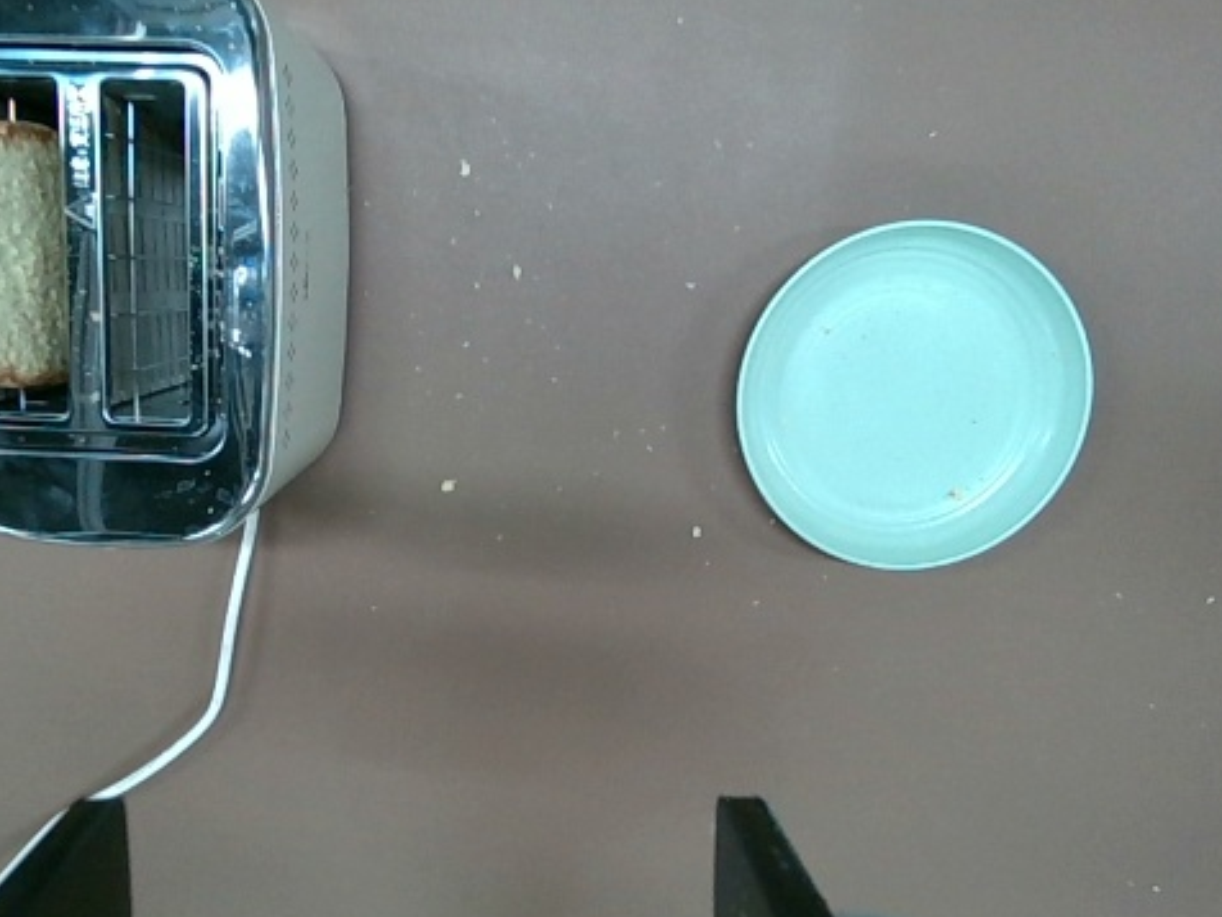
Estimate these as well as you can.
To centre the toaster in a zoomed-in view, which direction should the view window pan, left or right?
left
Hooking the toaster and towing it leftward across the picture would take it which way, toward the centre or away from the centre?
away from the centre
